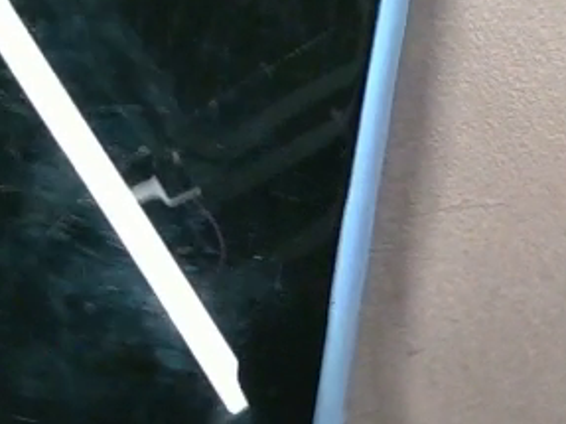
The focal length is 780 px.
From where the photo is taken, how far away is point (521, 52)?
0.410ft

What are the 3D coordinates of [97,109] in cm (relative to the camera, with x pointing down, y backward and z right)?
(-1.7, -13.6, -3.0)

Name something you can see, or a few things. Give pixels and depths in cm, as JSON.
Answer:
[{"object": "light blue phone case", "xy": [352, 269], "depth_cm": 12.6}]

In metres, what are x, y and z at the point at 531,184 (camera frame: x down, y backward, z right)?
(-0.005, -0.126, 0.042)

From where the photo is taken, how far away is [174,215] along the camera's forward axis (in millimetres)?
134

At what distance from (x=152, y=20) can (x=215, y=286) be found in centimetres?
4.5

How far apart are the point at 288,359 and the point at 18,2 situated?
7.4 centimetres

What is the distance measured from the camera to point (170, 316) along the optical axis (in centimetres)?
13.6

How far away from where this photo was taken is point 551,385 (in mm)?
128

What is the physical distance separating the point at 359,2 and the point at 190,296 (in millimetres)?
56

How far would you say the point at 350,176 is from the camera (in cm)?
12.5

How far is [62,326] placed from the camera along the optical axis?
14.1 centimetres

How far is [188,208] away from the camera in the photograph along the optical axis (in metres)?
0.133

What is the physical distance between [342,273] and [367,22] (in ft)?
0.132

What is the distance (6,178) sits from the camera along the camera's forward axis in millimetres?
141
